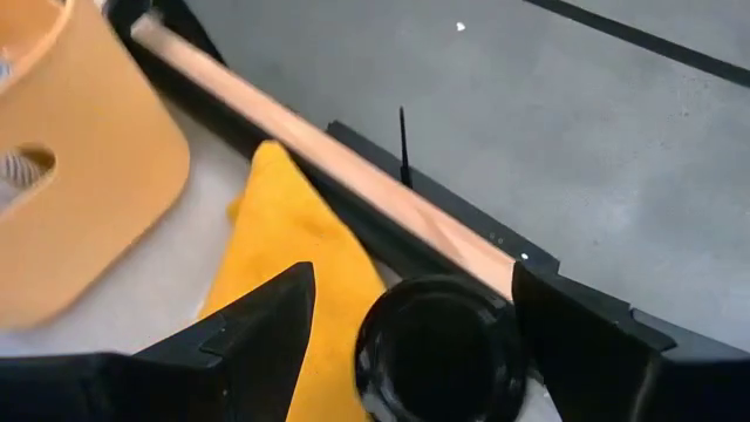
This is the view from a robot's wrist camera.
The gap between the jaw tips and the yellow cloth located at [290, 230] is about 10.4 cm.
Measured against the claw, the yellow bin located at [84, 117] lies left.
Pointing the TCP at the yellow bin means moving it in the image up.
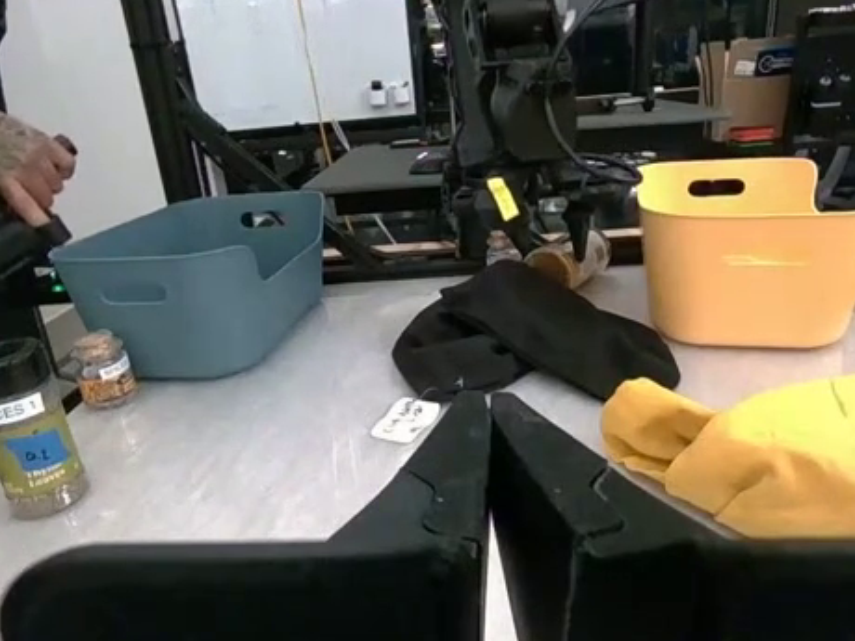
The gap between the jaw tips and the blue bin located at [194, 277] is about 41.2 cm.
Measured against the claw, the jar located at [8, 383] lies left.
